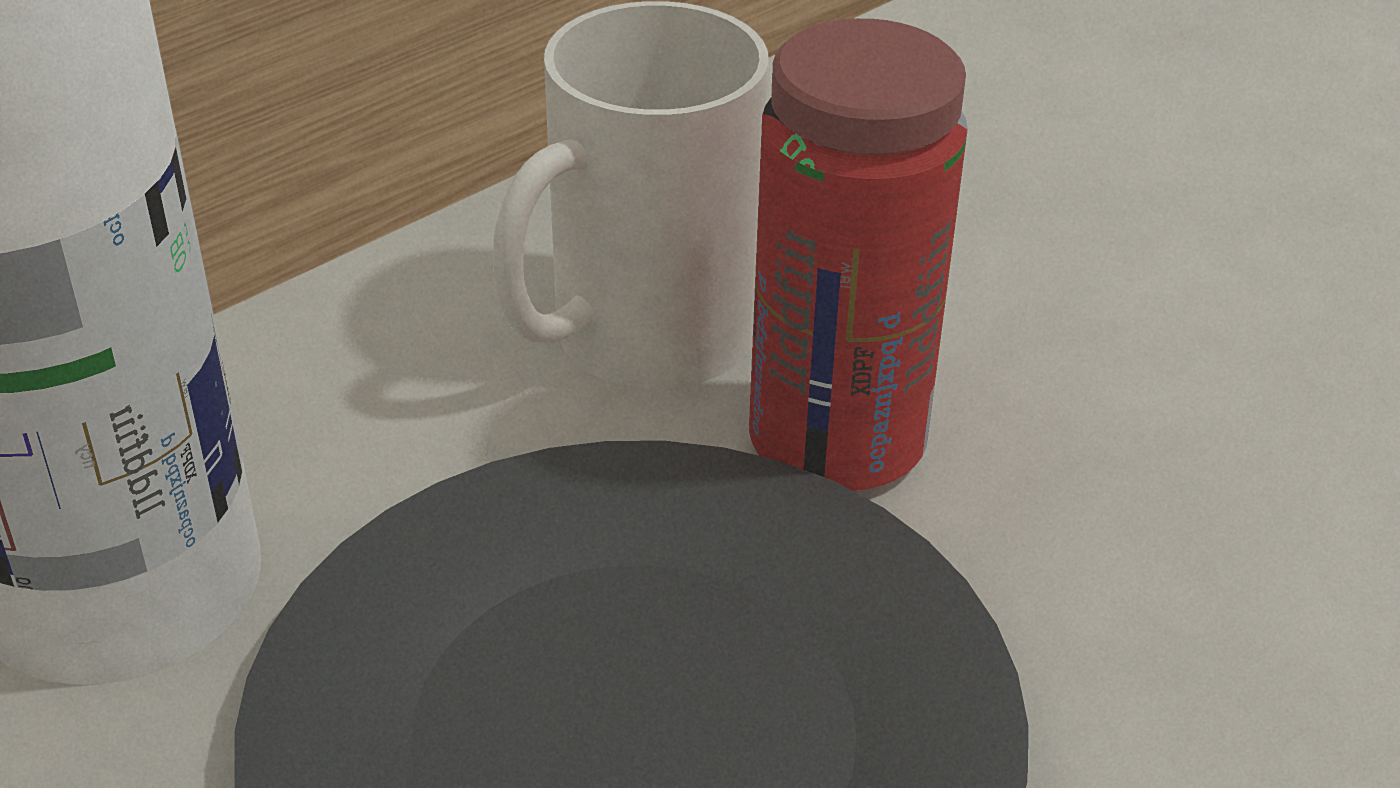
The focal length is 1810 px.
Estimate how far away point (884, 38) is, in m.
0.53
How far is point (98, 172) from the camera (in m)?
0.43
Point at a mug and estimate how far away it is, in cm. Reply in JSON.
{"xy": [644, 194], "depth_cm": 58.4}
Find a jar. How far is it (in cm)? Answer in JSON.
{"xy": [854, 247], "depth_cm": 52.6}
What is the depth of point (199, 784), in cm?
50.4
